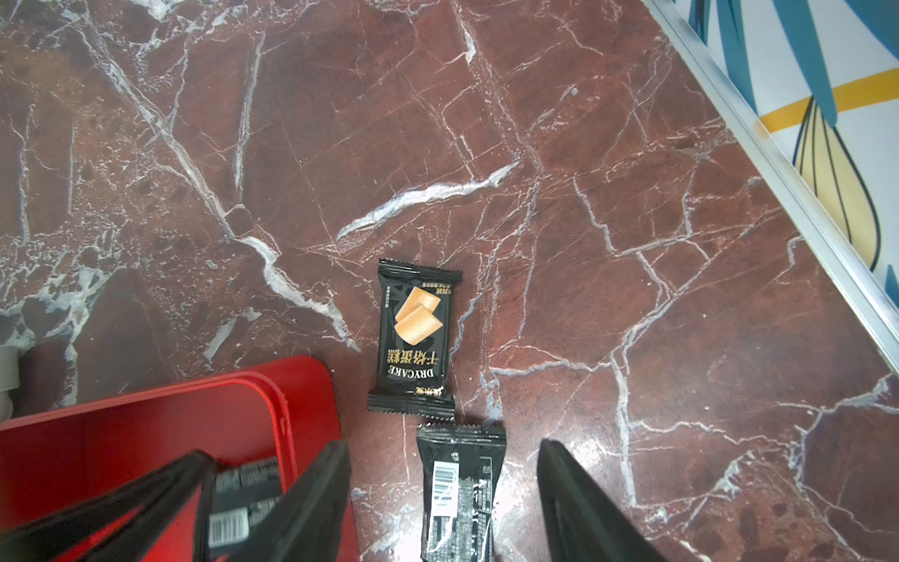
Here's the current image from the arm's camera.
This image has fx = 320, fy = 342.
Question: Is the gripper to the left of the black DRYCAKE packet at (414, 336) in the image?
Answer: no

Question: From the fingertips, how far forward (along the gripper axis) is the box at (121, 428)? In m, please. Reply in plain English.
Answer: Projected onto the approach axis, the distance from the fingertips to the box at (121, 428) comes to 0.089 m.

Question: left shift needed to align gripper with the box at (121, 428)?
Answer: yes

Question: How far is the black DRYCAKE packet at (414, 336) in front of your fingers, counting only the gripper's forward direction? In m, please. Reply in plain English.
Answer: Only counting the approach direction, the black DRYCAKE packet at (414, 336) is forward of the fingertip plane by 0.096 m.

